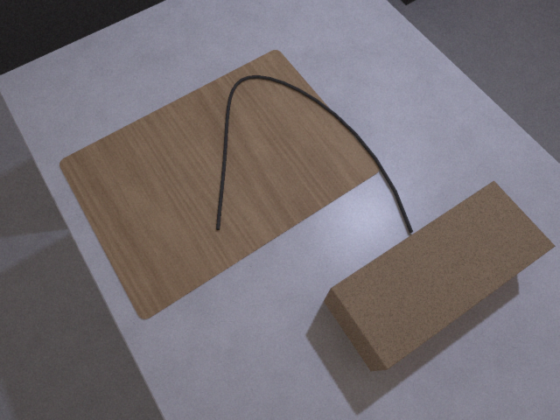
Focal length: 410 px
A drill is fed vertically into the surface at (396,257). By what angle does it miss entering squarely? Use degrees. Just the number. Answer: 0
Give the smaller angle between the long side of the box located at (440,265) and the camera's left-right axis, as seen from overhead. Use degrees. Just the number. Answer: 33
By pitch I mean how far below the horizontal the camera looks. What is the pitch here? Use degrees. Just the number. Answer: 67
